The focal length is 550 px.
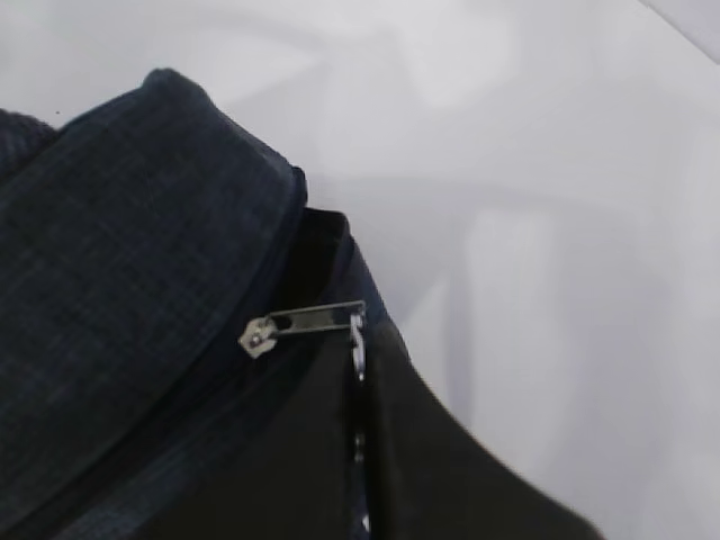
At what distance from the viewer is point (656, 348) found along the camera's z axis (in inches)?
11.48

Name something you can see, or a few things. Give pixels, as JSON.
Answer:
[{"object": "slider", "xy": [261, 333]}]

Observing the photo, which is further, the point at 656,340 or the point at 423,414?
the point at 656,340

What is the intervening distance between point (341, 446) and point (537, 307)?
23.4 cm

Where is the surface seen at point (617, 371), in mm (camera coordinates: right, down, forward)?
(131, 63, 286)

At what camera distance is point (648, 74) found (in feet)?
1.093

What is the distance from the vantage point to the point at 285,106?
30.1 centimetres

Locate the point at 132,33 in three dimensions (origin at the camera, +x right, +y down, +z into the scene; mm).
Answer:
(-124, -117, 301)

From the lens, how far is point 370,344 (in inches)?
4.18

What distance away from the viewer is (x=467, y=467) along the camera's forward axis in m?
0.070

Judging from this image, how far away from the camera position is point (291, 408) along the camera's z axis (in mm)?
84

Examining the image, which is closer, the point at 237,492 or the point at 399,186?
the point at 237,492

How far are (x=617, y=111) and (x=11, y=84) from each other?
331 mm

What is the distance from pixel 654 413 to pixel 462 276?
118mm

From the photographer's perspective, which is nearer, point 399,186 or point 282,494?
point 282,494

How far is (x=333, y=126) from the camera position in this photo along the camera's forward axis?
0.302 meters

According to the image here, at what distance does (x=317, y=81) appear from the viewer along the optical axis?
307mm
